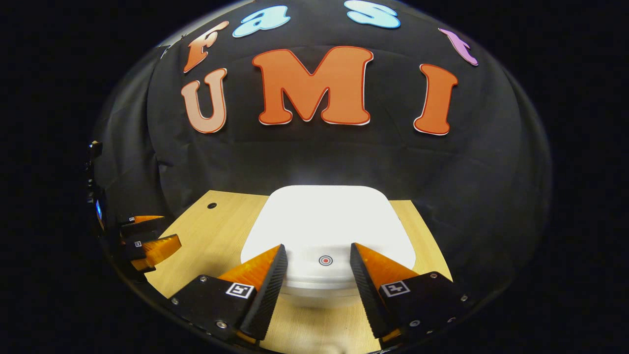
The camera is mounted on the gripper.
Checking: how far is the surface at (274, 269) from my camera right now, in millimeters? A rough figure will do. Reply in plain English.
Answer:
The surface at (274, 269) appears at a camera distance of 104 mm.
I'd like to know the distance between the surface at (380, 146) and the surface at (367, 113). Give it in millimeters. A rough figure will do. Reply in plain English.
Answer:
The real-world distance between the surface at (380, 146) and the surface at (367, 113) is approximately 133 mm.
Give me the range from the camera to the surface at (313, 282). Give it in millimeters. A rough figure will do. Reply in plain English.
Answer:
The distance from the camera to the surface at (313, 282) is 128 mm.
Quick check: how far is the surface at (274, 269) from the surface at (399, 212), in millimeters? A rough figure will do. Reply in plain English.
Answer:
Straight-line distance, the surface at (274, 269) to the surface at (399, 212): 605 mm.
Estimate the true distance between the surface at (313, 282) and the surface at (213, 246). Give it in millimeters. A rough figure will do. Reply in plain English.
Answer:
The 3D distance between the surface at (313, 282) and the surface at (213, 246) comes to 497 mm.
Is it the surface at (399, 212) or the surface at (380, 146) that's farther from the camera? Reply in plain English.
Answer:
Measured from the camera, the farther of the surface at (399, 212) and the surface at (380, 146) is the surface at (399, 212).
ok so the surface at (358, 266) and the surface at (213, 246), which one is further away from the camera in this shot
Reply in plain English.
Answer:
In terms of distance to the camera, between the surface at (358, 266) and the surface at (213, 246) the larger belongs to the surface at (213, 246).
